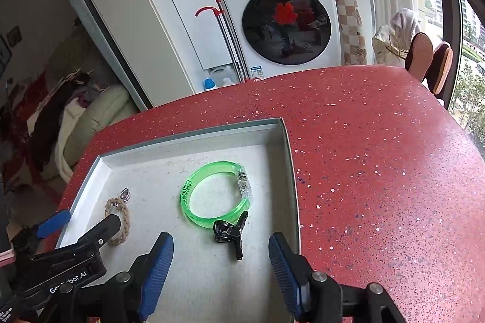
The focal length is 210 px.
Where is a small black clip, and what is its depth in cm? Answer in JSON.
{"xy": [226, 232], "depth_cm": 17.1}
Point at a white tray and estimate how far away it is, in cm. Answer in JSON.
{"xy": [219, 298], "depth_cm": 15.5}
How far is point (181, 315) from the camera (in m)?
0.15
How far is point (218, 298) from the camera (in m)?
0.15
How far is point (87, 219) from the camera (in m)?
0.27
